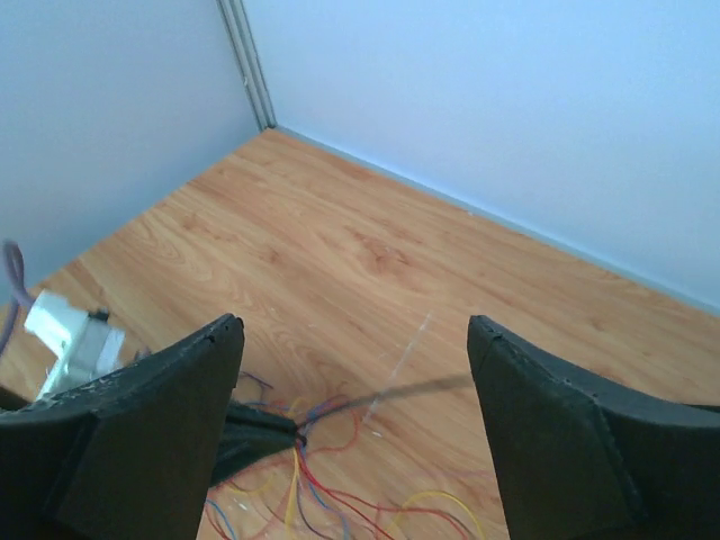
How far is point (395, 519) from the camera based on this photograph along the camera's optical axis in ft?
1.35

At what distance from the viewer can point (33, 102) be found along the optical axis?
62.4 cm

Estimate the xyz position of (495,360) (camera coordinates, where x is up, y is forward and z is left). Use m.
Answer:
(-0.027, 0.124, -0.040)

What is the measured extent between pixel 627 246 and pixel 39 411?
0.63m

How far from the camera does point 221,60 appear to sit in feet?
2.66

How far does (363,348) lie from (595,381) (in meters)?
0.46

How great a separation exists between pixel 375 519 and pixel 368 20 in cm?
61.7

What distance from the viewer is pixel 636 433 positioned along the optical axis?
65 millimetres

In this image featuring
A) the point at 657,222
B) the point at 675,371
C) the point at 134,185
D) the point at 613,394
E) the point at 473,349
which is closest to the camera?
the point at 613,394

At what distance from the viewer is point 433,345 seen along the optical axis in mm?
528

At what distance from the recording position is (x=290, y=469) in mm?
454

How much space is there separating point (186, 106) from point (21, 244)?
0.36 metres

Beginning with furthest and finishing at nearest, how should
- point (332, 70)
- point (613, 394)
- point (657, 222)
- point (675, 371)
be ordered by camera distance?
point (332, 70) > point (657, 222) > point (675, 371) > point (613, 394)

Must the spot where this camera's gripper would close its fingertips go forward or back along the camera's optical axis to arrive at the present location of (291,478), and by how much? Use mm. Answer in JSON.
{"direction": "forward", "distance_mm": 299}

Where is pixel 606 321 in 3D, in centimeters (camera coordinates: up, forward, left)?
(-6.5, 51.9, -29.9)

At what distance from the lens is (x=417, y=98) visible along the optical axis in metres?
0.64

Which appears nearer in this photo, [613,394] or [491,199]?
[613,394]

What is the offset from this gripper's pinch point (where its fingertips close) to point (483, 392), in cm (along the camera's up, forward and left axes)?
(-1.9, -1.3, -4.6)

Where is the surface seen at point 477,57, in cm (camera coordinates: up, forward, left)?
(25.8, 53.6, -14.9)

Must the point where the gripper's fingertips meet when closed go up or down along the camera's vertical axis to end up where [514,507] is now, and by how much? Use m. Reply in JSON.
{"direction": "down", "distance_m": 0.042}

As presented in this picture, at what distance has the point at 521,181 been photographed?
1.989 feet

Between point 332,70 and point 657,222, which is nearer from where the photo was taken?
point 657,222

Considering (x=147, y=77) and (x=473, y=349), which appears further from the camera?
(x=147, y=77)

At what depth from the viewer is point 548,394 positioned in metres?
0.09

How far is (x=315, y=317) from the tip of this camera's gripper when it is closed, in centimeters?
43.5

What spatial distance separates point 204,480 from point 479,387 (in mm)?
85

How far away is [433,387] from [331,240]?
280 mm
